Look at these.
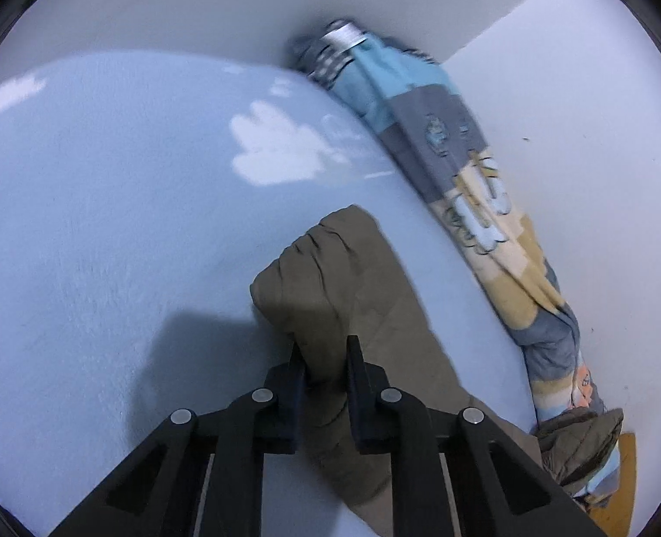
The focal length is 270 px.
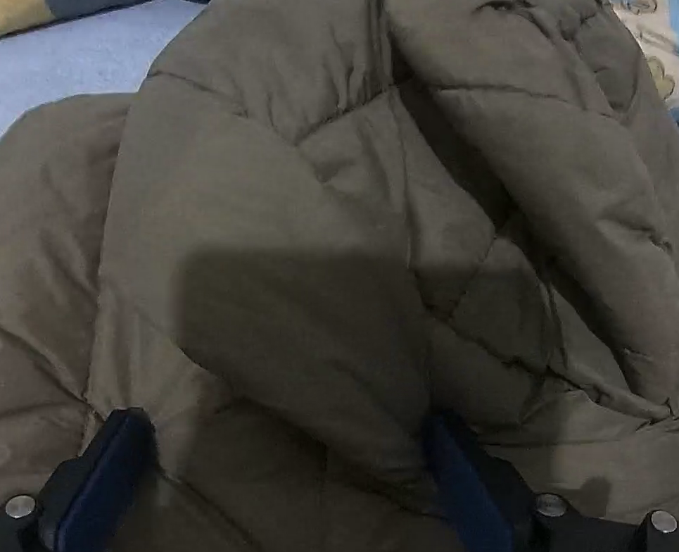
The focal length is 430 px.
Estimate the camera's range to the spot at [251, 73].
about 10.8 centimeters

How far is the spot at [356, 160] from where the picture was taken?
about 10.8 centimeters

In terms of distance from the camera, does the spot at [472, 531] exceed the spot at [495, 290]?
no

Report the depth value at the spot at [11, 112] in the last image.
about 22.0 centimeters

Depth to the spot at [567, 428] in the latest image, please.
about 10.7 centimeters

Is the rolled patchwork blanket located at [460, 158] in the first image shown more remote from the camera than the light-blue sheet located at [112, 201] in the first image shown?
yes

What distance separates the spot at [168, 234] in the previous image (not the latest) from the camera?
about 12.5 centimeters

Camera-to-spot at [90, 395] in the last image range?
about 9.5 centimeters

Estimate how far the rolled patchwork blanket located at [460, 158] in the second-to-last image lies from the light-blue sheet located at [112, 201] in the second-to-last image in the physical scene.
about 40.6 centimeters

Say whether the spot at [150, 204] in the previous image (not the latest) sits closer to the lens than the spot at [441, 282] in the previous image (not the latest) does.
yes

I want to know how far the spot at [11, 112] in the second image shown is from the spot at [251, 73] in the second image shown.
about 23.7 centimeters

